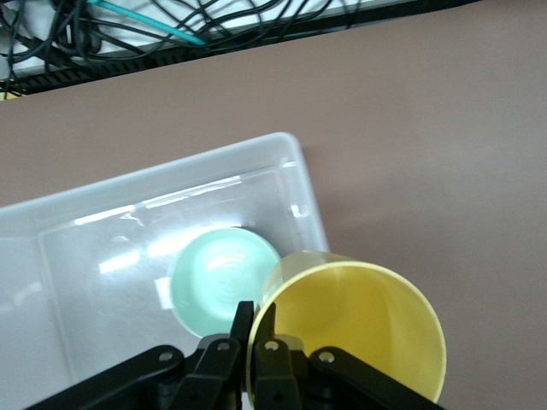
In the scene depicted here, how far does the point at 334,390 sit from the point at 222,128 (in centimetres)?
33.8

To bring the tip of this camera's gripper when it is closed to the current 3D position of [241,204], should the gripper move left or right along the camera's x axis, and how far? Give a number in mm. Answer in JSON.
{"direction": "left", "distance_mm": 30}

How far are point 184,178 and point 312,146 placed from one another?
153 millimetres

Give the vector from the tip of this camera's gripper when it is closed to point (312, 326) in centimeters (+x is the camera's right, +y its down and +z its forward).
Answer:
(3.3, 1.2, 4.3)

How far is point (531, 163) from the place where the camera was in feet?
1.305

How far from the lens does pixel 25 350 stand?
1.169 ft

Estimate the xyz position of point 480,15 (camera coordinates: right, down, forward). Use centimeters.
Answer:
(25.3, -23.8, 40.6)

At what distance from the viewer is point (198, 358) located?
11.8 centimetres

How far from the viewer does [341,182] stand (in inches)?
15.46

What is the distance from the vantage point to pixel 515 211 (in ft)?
1.295

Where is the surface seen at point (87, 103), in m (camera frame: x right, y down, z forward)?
(-0.225, -0.125, 0.392)

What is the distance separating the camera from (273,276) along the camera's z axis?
0.180 m

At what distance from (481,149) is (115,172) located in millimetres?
438

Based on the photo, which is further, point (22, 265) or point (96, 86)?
point (96, 86)

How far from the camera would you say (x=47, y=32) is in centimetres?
39.0

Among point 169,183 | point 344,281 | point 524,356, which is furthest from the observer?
point 524,356

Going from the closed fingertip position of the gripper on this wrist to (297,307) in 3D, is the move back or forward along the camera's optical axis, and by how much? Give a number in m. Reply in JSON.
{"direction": "forward", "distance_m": 0.045}

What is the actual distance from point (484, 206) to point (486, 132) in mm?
90

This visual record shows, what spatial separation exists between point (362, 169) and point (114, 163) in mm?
293

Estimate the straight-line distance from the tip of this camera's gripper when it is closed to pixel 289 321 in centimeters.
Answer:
4.7

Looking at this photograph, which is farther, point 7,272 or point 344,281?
point 7,272

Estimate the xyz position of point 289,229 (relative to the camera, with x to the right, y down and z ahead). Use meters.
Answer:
(0.015, 0.024, 0.389)

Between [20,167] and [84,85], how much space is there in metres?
0.122

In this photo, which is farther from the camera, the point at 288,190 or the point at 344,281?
the point at 288,190

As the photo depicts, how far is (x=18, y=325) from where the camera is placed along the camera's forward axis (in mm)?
356

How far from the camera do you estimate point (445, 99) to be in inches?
15.73

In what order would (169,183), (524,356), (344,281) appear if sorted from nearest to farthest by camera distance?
(344,281) < (169,183) < (524,356)
